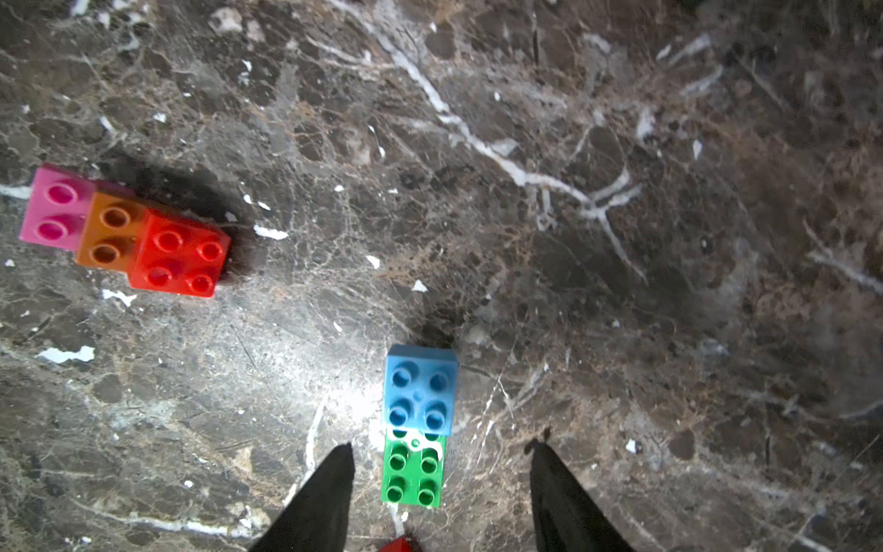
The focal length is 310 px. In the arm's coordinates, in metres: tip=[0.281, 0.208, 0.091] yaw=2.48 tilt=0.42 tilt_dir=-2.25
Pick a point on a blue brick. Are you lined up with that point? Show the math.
Blue brick: pixel (421, 389)
Where the gripper would land: (438, 403)
Error right in the image ≈ -0.008 m
Error up in the image ≈ 0.005 m
Image right, in the arm's axes = (cos(yaw), sin(yaw)) = (cos(2.48), sin(2.48)) = (-0.789, 0.614)
Image up, in the arm's axes = (-sin(yaw), cos(yaw)) = (-0.614, -0.789)
Move = error right · image right + error up · image up = -0.008 · (-0.789, 0.614) + 0.005 · (-0.614, -0.789) = (0.003, -0.009) m
New position = tip + move = (0.281, 0.208) + (0.003, -0.009) = (0.284, 0.199) m
Length of the move = √(0.003² + (-0.009)²) = 0.009 m
Lined up (within 0.02 m)? 0.009 < 0.02, so yes
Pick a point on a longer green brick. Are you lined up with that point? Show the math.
Longer green brick: pixel (413, 473)
Where the gripper would land: (438, 403)
Error right in the image ≈ -0.013 m
Error up in the image ≈ -0.040 m
Image right, in the arm's axes = (cos(yaw), sin(yaw)) = (cos(2.48), sin(2.48)) = (-0.789, 0.614)
Image up, in the arm's axes = (-sin(yaw), cos(yaw)) = (-0.614, -0.789)
Move = error right · image right + error up · image up = -0.013 · (-0.789, 0.614) + (-0.040) · (-0.614, -0.789) = (0.035, 0.024) m
New position = tip + move = (0.281, 0.208) + (0.035, 0.024) = (0.316, 0.232) m
Length of the move = √(0.035² + 0.024²) = 0.042 m
Lined up (within 0.02 m)? 0.042 ≥ 0.02, so no
